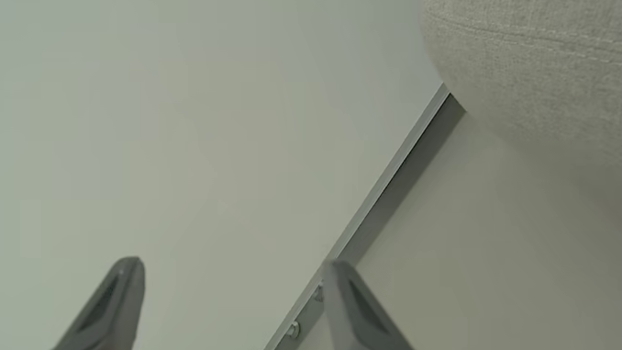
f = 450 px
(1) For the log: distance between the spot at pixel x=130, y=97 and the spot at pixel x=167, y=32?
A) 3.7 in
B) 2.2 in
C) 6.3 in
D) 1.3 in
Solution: A
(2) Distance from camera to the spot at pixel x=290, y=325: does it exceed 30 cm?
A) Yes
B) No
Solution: A
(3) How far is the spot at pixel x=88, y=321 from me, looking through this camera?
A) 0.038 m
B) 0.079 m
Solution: B
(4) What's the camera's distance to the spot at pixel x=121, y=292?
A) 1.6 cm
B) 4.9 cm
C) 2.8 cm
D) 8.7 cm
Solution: D
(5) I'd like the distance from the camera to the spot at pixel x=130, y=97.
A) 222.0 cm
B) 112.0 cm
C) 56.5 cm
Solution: C
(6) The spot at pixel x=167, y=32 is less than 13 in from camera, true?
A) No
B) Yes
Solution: A
